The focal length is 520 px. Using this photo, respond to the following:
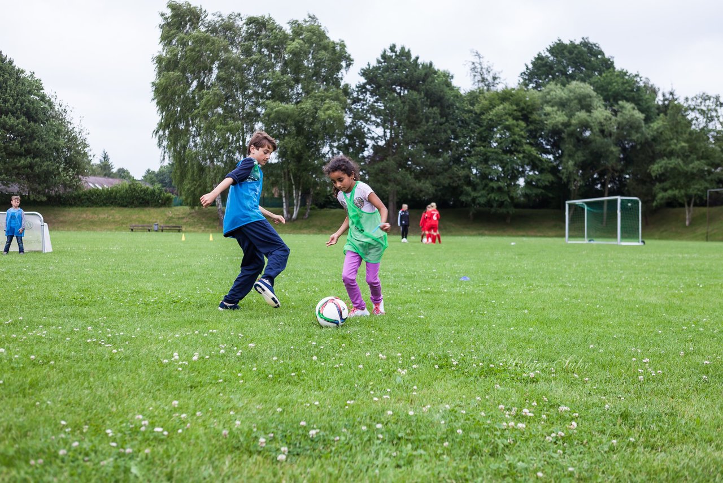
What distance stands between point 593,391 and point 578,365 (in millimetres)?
696

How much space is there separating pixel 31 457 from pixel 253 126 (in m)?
47.0

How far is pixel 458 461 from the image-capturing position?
2752mm

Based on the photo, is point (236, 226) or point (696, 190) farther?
point (696, 190)

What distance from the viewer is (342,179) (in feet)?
22.1

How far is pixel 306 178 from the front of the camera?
47.7 m

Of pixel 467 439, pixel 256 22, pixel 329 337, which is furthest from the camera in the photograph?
pixel 256 22

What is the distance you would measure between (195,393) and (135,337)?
6.27 feet

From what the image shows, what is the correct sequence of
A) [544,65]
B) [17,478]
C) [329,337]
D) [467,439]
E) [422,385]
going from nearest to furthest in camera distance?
[17,478]
[467,439]
[422,385]
[329,337]
[544,65]

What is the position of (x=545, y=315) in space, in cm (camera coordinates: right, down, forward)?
(243, 98, 689)

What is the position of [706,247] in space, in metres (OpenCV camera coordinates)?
(18.49, 0.32, 27.98)

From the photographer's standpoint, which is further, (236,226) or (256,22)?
(256,22)

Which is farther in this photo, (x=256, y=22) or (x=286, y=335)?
(x=256, y=22)

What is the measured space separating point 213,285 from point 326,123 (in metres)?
37.3

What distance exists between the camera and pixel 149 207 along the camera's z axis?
2186 inches

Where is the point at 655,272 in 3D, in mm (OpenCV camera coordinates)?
(7250, 759, 12891)

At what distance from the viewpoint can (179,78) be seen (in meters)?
44.4

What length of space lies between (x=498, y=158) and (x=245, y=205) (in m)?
49.5

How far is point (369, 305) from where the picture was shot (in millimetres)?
7875

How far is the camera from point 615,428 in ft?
10.5

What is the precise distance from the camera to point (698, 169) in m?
49.1

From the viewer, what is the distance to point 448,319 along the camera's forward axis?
6.52 metres

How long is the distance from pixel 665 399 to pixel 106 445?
3.65m
